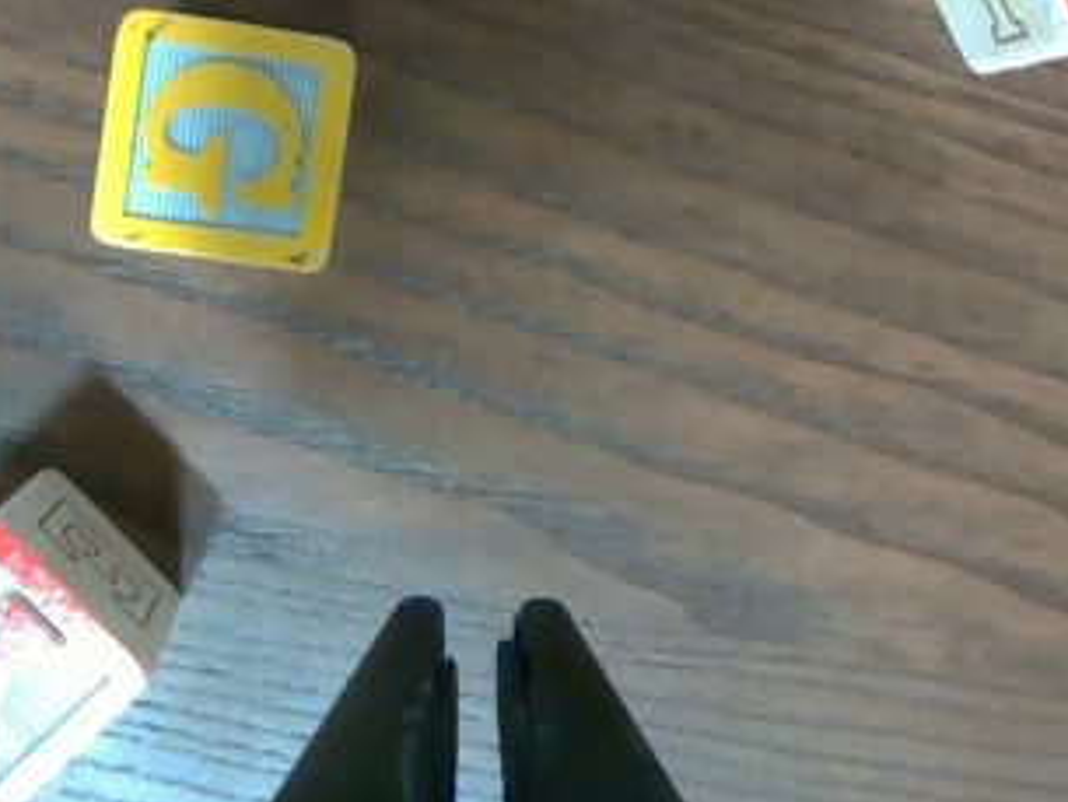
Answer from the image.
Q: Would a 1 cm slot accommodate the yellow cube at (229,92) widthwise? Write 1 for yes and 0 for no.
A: 0
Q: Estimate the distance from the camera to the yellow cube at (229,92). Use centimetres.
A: ~14.4 cm.
